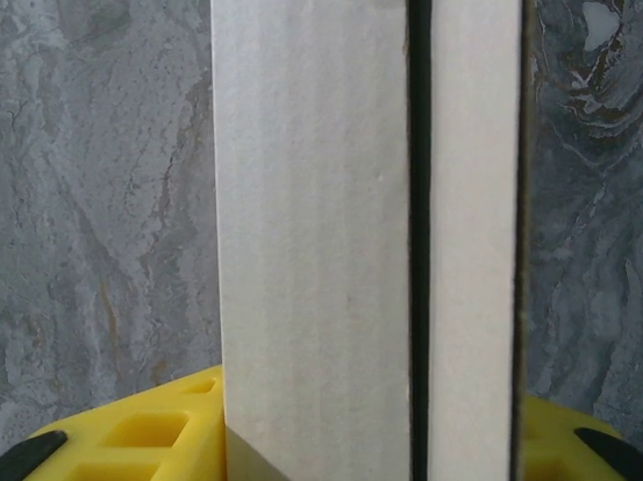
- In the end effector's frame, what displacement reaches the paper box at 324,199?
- Right: 0.0 cm, up: 4.7 cm, back: 1.3 cm
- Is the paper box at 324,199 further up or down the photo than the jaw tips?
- Up
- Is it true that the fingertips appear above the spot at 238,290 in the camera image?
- No
